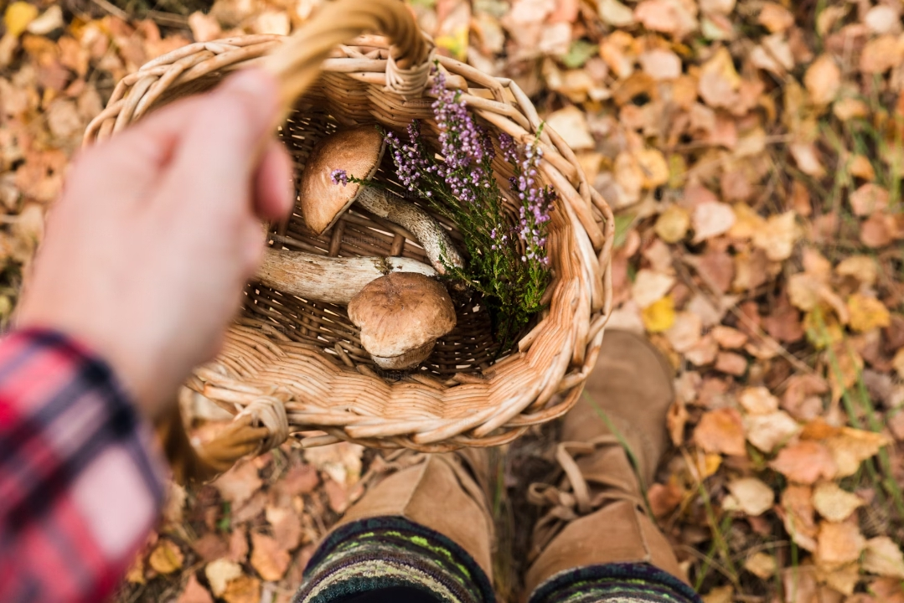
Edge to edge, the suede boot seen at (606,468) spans 8.4 centimeters.
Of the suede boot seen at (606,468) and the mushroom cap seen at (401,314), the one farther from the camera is the suede boot.
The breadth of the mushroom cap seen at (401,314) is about 6.3 centimeters.
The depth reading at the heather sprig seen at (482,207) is 46.7 centimeters.
